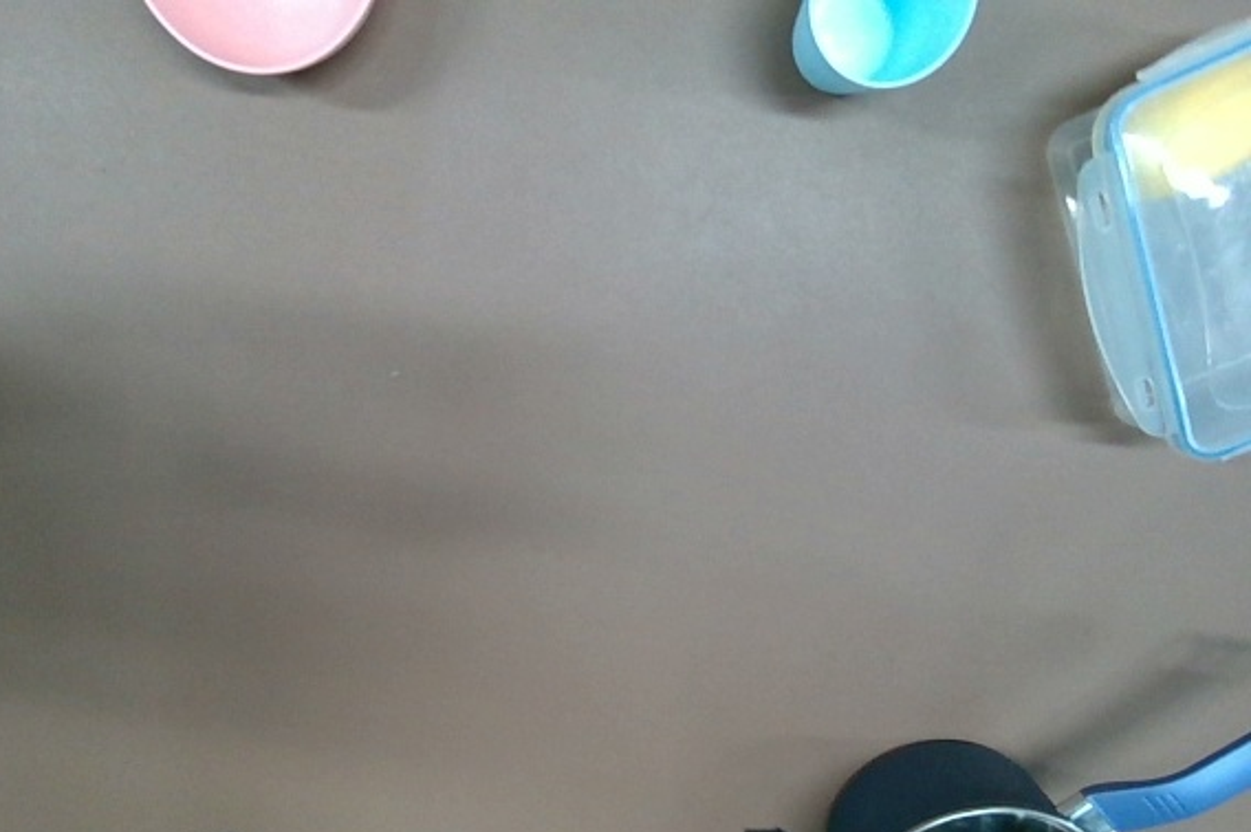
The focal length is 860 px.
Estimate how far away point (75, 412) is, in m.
0.555
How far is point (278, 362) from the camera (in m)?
0.539
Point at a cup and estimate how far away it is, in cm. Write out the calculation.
Location: (857, 45)
Opposite edges: (793, 47), (956, 47)
Span in pixels = 956 - 793 = 163 px
Physical span: about 8.2 cm
Distance = focal length * physical span / span in pixels = 860 * 8.2 / 163 = 43.3 cm
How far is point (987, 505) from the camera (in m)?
0.549
